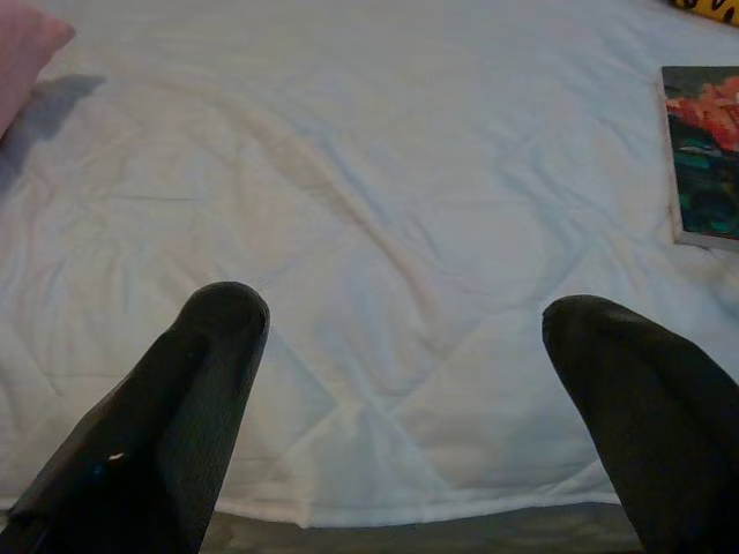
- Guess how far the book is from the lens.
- From the lens, the book is about 346 mm away.
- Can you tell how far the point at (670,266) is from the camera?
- The distance from the camera to the point at (670,266) is 311 mm.
